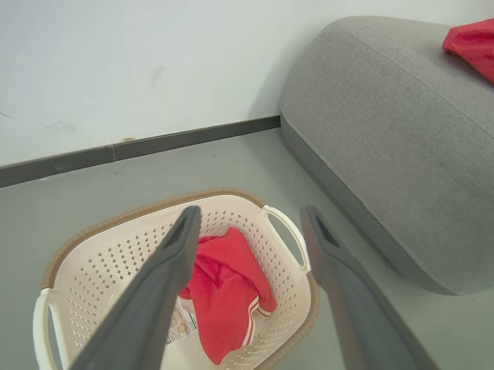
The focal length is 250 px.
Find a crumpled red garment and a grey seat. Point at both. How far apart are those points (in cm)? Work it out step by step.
Crumpled red garment: pixel (225, 293), depth ≈ 34.2 cm
Grey seat: pixel (420, 149), depth ≈ 37.8 cm
Offset in the image plane ≈ 35.4 cm
Depth offset = 37.8 − 34.2 = 3.6 cm
Total distance = √(offset in the image plane² + depth offset²) = √(35.4² + 3.6²) = 35.6 cm
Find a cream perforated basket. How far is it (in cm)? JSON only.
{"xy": [96, 251], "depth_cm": 31.4}
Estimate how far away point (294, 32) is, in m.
0.530
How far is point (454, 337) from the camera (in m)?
0.480
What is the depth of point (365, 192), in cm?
47.8
